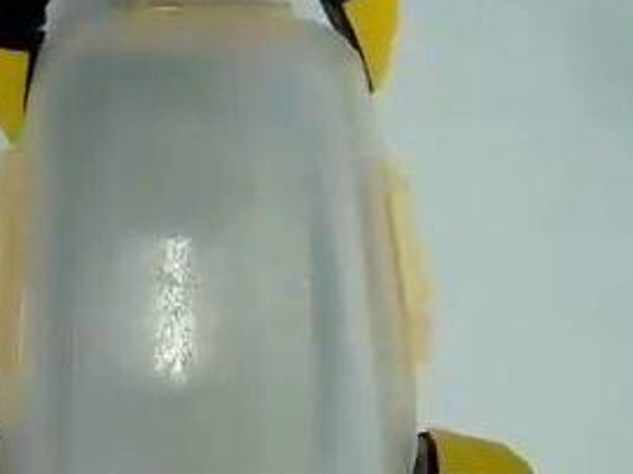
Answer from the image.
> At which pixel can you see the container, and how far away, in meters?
x=192, y=300, 0.162 m
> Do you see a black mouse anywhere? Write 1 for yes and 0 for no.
0
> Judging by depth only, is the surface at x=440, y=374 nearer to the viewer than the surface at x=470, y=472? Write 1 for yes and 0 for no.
0
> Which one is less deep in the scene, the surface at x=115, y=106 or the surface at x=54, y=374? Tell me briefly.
Looks like the surface at x=54, y=374.
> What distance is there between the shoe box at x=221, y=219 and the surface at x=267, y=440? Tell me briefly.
I don't see any shoe box in this image.
